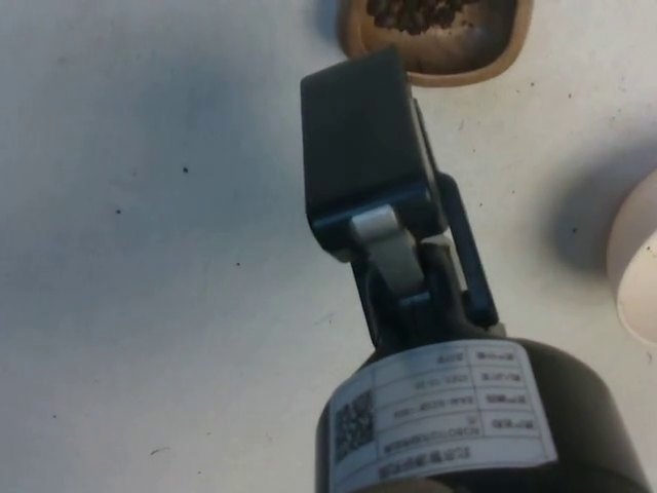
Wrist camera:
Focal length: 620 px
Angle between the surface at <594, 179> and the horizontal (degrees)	0
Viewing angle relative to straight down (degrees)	41
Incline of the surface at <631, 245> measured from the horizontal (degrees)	74
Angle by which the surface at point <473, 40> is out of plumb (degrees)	65
